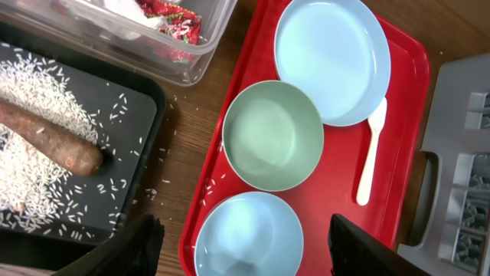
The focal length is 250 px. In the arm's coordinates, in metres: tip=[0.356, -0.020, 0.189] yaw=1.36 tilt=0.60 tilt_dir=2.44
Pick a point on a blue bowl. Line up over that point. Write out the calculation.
Blue bowl: pixel (249, 234)
Going straight down, the gripper lands at: (190, 178)
Error right in the picture ≈ 0.071 m
Error up in the picture ≈ -0.069 m
Picture right, in the arm's axes = (cos(yaw), sin(yaw)) = (cos(1.36), sin(1.36)) = (0.209, 0.978)
Picture up, in the arm's axes = (-sin(yaw), cos(yaw)) = (-0.978, 0.209)
Move = error right * picture right + error up * picture up = 0.071 * (0.209, 0.978) + (-0.069) * (-0.978, 0.209) = (0.082, 0.055) m
Target = tip + move = (0.356, -0.020) + (0.082, 0.055) = (0.438, 0.035) m
Distance to move = sqrt(0.082^2 + 0.055^2) = 0.099 m
Lined up before moving (within 0.02 m)? 0.099 >= 0.02, so no
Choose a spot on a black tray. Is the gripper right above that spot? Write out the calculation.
Black tray: pixel (145, 115)
Going straight down, the gripper lands at: (190, 178)
Error right in the picture ≈ -0.050 m
Error up in the picture ≈ 0.069 m
Picture right, in the arm's axes = (cos(yaw), sin(yaw)) = (cos(1.36), sin(1.36)) = (0.209, 0.978)
Picture up, in the arm's axes = (-sin(yaw), cos(yaw)) = (-0.978, 0.209)
Move = error right * picture right + error up * picture up = -0.050 * (0.209, 0.978) + 0.069 * (-0.978, 0.209) = (-0.078, -0.034) m
Target = tip + move = (0.356, -0.020) + (-0.078, -0.034) = (0.278, -0.054) m
Distance to move = sqrt((-0.078)^2 + (-0.034)^2) = 0.085 m
Lined up (within 0.02 m)? 0.085 >= 0.02, so no
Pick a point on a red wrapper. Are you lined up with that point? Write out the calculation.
Red wrapper: pixel (172, 15)
Going straight down, the gripper lands at: (190, 178)
Error right in the picture ≈ -0.025 m
Error up in the picture ≈ 0.171 m
Picture right, in the arm's axes = (cos(yaw), sin(yaw)) = (cos(1.36), sin(1.36)) = (0.209, 0.978)
Picture up, in the arm's axes = (-sin(yaw), cos(yaw)) = (-0.978, 0.209)
Move = error right * picture right + error up * picture up = -0.025 * (0.209, 0.978) + 0.171 * (-0.978, 0.209) = (-0.172, 0.011) m
Target = tip + move = (0.356, -0.020) + (-0.172, 0.011) = (0.184, -0.009) m
Distance to move = sqrt((-0.172)^2 + 0.011^2) = 0.172 m
Lined up (within 0.02 m)? 0.172 >= 0.02, so no
